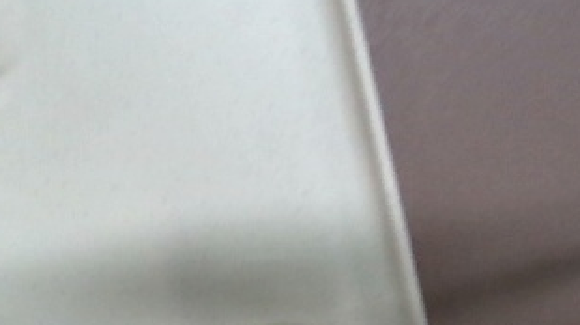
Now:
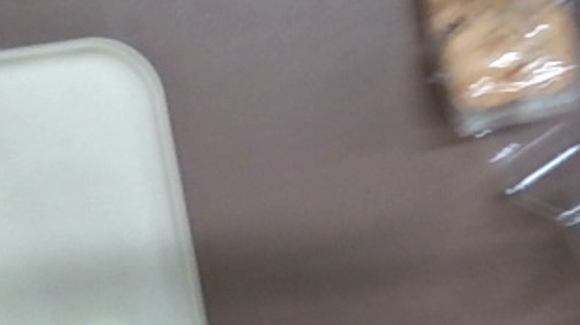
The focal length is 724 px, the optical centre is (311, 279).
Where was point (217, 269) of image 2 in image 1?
[444, 232]
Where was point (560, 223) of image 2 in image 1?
out of view
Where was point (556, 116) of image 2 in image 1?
out of view
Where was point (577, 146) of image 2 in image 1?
out of view
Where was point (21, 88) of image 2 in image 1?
out of view
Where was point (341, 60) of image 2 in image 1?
out of view
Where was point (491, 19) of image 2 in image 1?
out of view
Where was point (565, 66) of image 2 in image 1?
out of view
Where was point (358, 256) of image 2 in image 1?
out of view
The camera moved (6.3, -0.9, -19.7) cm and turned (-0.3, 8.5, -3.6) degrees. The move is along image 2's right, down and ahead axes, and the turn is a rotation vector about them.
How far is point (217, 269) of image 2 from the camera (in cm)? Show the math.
Match in image 1: (444, 232)
Lens distortion: small
Without the rotation = (444, 232) rotated by (0.3, -8.5, 3.6) degrees = (338, 234)
Shift in x = 338 − 217 = 121 px
Pixels from centre = 338 − 311 = 27 px
Depth = (focal length × move right − pixels from centre × move ahead) / shift = (724 × 6.3 − 27 × (-19.7)) / 121 = (4561.2 − (-531.9)) / 121 = 5093.1 / 121 = 42.1 cm
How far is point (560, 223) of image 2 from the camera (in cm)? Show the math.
Match in image 1: out of view, so can't triangulate
Depth ≈ 43.9 cm
